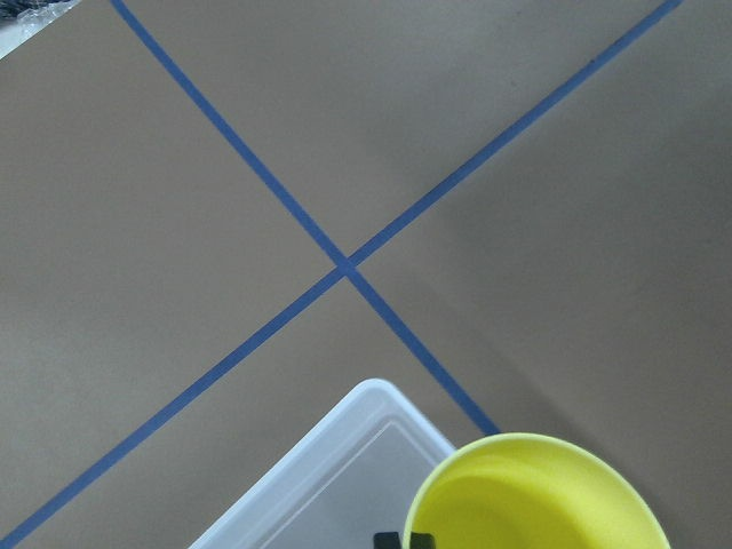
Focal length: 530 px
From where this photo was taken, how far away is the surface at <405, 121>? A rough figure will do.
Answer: approximately 44 cm
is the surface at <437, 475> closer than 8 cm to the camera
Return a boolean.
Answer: false
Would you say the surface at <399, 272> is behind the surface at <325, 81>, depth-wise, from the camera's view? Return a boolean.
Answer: false
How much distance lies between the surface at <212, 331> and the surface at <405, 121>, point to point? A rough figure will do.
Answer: approximately 23 cm
